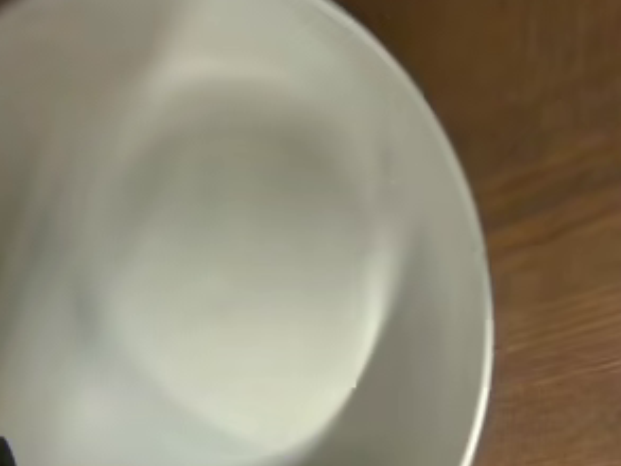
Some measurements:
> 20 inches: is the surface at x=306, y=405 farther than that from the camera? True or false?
False
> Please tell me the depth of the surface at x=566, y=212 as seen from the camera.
7.9 inches
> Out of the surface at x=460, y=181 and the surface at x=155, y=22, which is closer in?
The surface at x=460, y=181
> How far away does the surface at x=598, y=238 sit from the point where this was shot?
7.8 inches
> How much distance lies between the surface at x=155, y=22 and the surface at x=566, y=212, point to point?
5.5 inches
